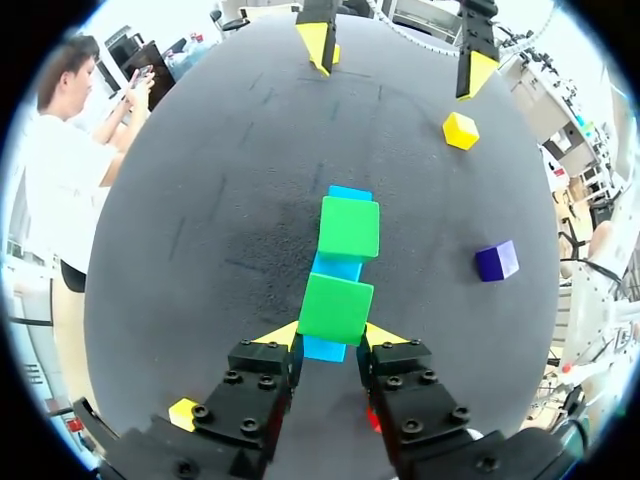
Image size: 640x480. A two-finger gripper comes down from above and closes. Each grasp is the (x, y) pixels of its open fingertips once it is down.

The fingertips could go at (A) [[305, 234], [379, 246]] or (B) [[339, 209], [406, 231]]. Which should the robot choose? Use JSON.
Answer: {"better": "A", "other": "finger_hits_object"}

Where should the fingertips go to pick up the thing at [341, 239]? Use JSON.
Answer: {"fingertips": [[302, 235], [382, 244]]}

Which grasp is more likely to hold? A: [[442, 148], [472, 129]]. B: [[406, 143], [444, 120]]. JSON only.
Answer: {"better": "A", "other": "slips"}

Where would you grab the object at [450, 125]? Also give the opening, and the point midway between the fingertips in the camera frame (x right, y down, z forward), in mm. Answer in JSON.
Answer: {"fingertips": [[447, 114], [465, 160]], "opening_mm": 75, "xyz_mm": [150, -129, 192]}

